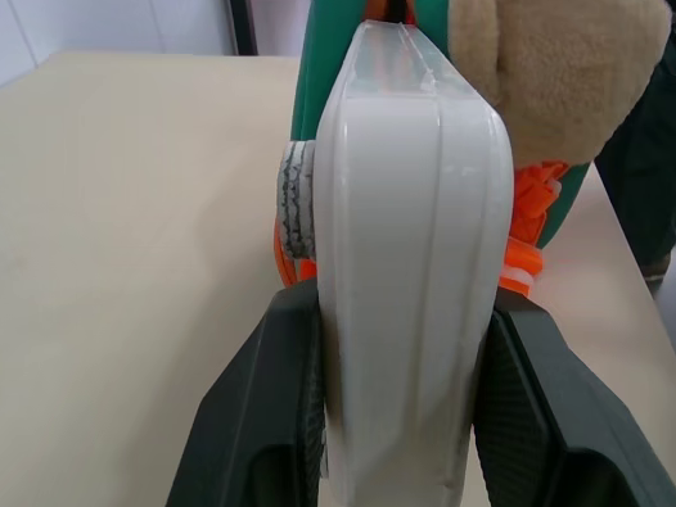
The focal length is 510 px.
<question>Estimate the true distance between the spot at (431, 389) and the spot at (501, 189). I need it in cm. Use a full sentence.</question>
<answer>In the real scene, the spot at (431, 389) and the spot at (501, 189) are separated by 3.1 cm, point to point.</answer>
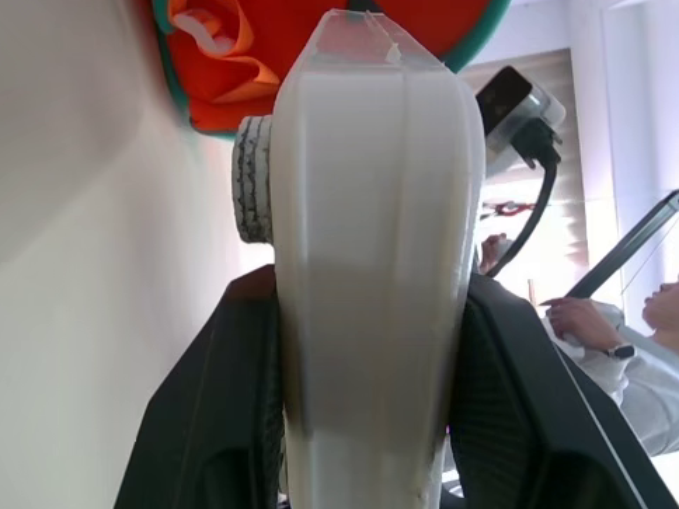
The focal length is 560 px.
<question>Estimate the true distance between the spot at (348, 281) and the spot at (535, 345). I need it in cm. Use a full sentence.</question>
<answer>In the real scene, the spot at (348, 281) and the spot at (535, 345) are separated by 2.4 cm, point to point.</answer>
